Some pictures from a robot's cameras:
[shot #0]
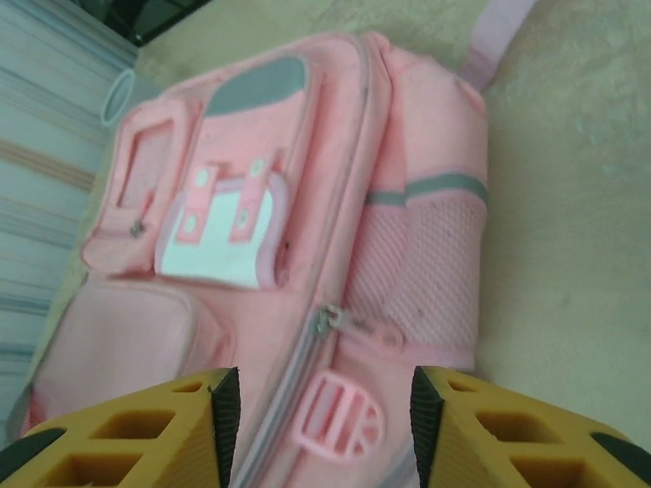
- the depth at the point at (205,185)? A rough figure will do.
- 26 cm
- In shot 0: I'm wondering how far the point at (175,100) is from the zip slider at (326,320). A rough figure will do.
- 25 cm
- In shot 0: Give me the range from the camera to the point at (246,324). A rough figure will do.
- 22 cm
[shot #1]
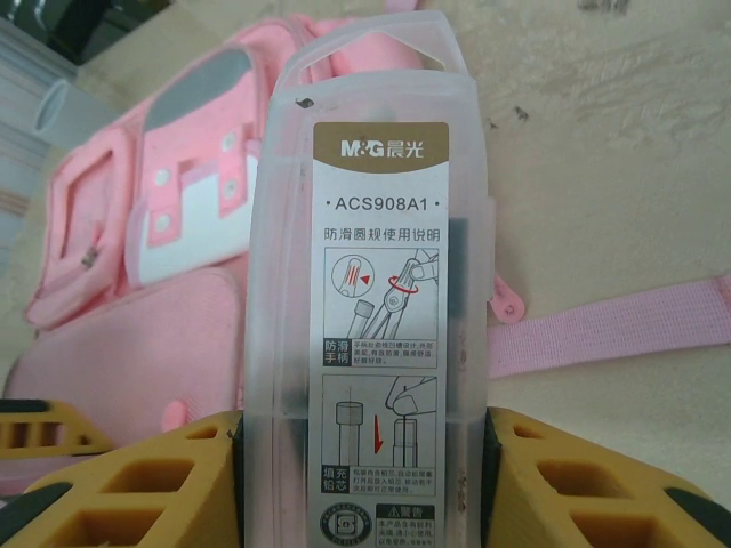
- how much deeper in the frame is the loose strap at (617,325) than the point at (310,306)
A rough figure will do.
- 11 cm
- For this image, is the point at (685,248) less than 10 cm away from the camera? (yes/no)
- no
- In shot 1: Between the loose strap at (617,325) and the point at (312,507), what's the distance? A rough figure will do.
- 17 cm
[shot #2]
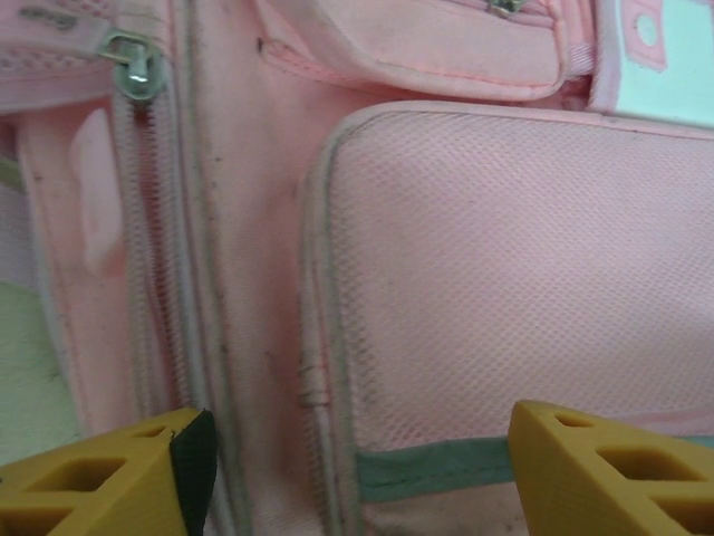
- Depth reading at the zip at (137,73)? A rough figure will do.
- 10 cm
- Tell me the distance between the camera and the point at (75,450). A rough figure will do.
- 7 cm
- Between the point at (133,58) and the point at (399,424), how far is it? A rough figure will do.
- 11 cm
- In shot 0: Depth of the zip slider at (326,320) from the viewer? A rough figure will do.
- 19 cm
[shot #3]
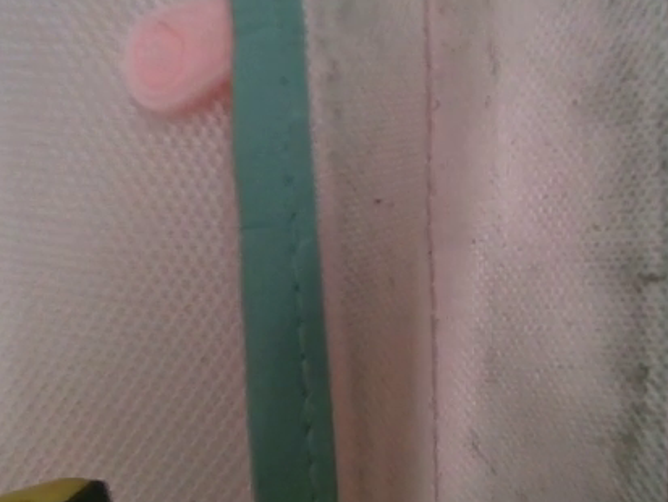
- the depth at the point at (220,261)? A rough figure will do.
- 10 cm
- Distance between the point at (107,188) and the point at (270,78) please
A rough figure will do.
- 3 cm
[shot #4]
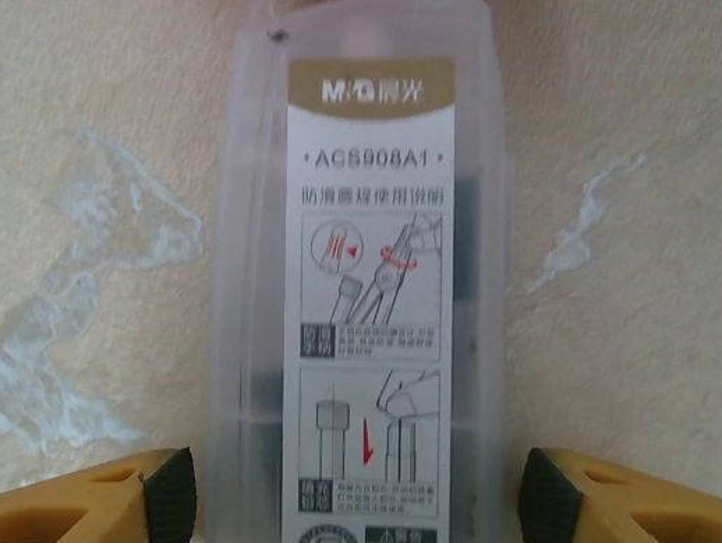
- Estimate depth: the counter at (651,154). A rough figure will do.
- 9 cm
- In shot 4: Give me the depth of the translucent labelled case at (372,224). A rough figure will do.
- 8 cm
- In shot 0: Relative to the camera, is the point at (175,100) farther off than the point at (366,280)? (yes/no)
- yes
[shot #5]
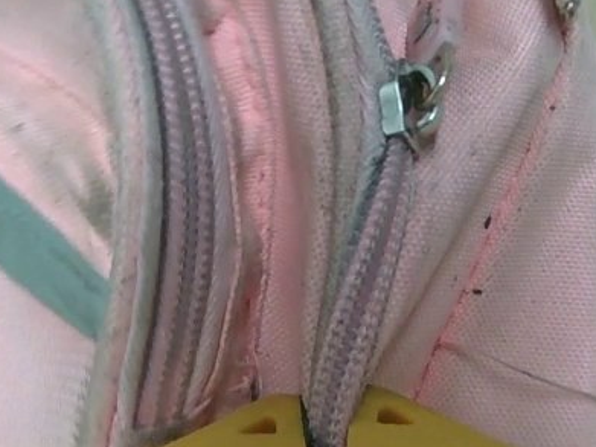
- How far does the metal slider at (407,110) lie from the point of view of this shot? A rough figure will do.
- 9 cm
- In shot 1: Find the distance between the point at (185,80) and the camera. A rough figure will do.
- 32 cm
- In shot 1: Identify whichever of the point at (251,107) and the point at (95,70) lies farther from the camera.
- the point at (95,70)
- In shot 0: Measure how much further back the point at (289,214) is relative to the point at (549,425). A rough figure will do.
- 15 cm
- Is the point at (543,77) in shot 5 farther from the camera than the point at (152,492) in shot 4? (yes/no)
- yes
